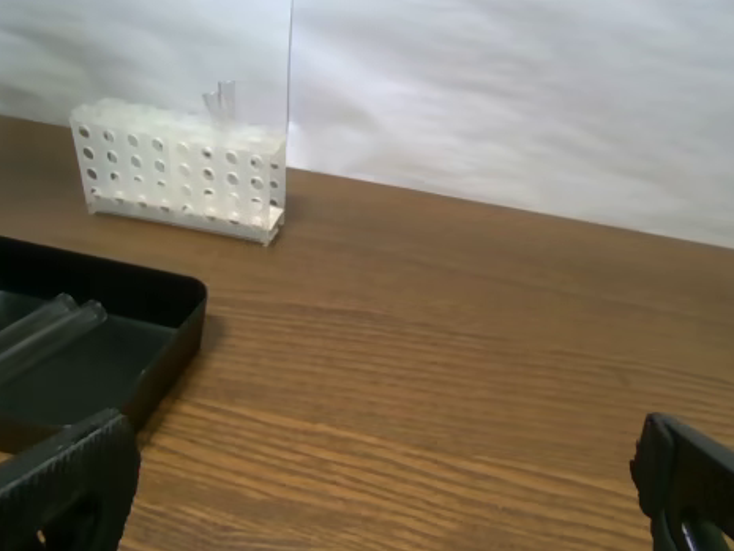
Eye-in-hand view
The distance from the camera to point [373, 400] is 34.0 centimetres.
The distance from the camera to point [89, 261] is 35.6 centimetres.
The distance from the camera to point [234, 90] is 60.5 centimetres.
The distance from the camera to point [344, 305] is 42.4 centimetres.
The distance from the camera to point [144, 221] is 50.1 centimetres.
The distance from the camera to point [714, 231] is 60.0 centimetres.
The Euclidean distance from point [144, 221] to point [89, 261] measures 15.2 centimetres.
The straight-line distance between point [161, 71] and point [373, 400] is 48.2 centimetres.
